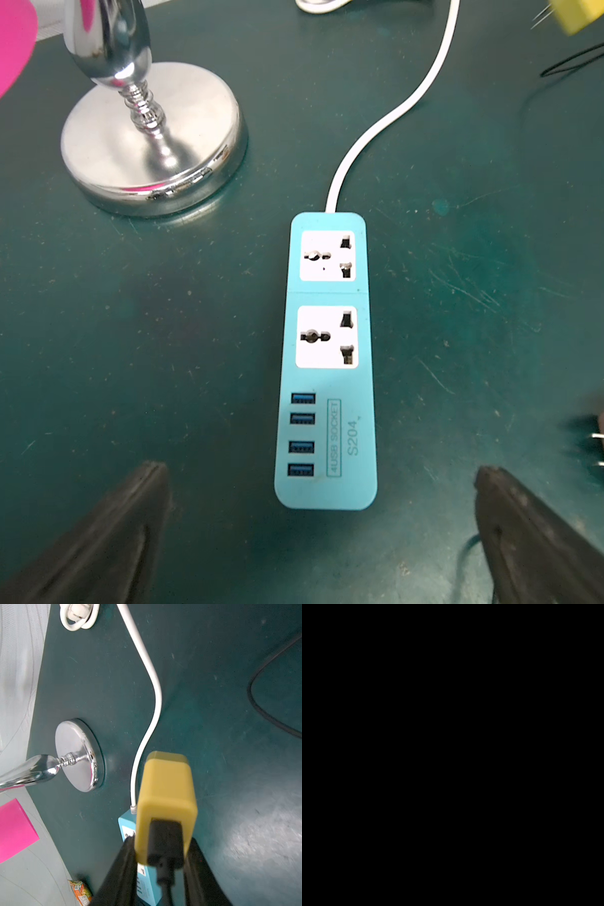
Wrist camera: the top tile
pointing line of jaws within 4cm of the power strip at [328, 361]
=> Yes.
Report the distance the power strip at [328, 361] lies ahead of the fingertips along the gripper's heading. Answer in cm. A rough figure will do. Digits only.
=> 8
